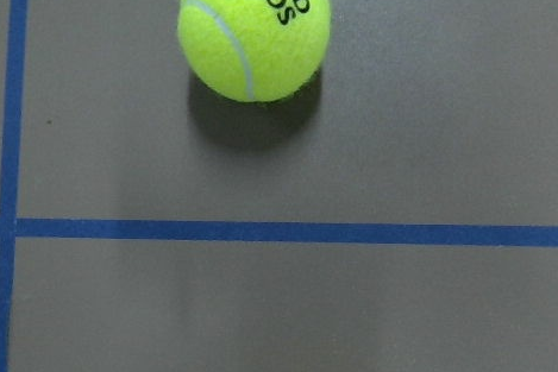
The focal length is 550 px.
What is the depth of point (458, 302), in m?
0.273
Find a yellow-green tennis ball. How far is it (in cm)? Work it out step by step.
Position in the image: (254, 31)
Opposite edges: (179, 38), (328, 38)
Span in pixels = 328 - 179 = 149 px
True span ≈ 6.6 cm
Depth = focal length * true span / span in pixels = 550 * 6.6 / 149 = 24.4 cm
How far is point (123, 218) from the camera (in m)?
0.289
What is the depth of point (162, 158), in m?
0.288
